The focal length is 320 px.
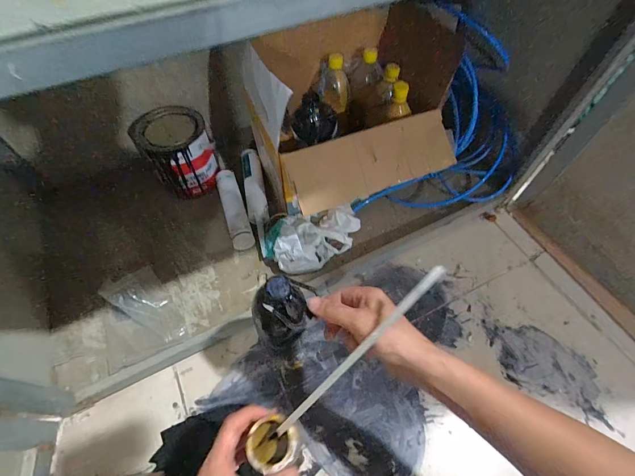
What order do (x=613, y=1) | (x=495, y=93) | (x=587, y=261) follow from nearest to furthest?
(x=613, y=1) < (x=495, y=93) < (x=587, y=261)

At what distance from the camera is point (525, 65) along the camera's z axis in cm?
61.7

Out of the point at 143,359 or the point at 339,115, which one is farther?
the point at 339,115

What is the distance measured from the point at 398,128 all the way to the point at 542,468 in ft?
1.737

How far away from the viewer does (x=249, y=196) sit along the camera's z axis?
2.574 ft

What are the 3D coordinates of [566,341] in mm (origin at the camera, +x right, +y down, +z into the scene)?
(518, 214, 664)

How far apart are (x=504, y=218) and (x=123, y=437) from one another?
95.8 centimetres

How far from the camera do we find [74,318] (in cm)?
63.4

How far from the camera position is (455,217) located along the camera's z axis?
2.590ft

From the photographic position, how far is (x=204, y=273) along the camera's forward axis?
69.8 cm

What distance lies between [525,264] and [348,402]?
1.721 feet

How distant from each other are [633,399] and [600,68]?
2.001 ft

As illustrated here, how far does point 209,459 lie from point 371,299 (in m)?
0.243

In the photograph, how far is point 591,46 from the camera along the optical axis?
1.744 feet

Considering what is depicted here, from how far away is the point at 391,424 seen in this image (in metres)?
0.584

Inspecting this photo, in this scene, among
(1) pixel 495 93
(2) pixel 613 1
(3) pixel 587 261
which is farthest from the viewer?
(3) pixel 587 261

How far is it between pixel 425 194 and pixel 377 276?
10.27 inches

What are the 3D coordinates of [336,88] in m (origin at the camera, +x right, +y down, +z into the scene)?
(0.044, -0.344, 0.734)

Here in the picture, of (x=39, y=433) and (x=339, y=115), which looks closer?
(x=39, y=433)

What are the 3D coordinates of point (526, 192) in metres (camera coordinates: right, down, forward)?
(0.540, -0.118, 0.827)

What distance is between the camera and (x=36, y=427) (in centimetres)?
51.4

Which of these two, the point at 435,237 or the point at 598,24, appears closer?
the point at 598,24

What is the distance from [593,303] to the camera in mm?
713
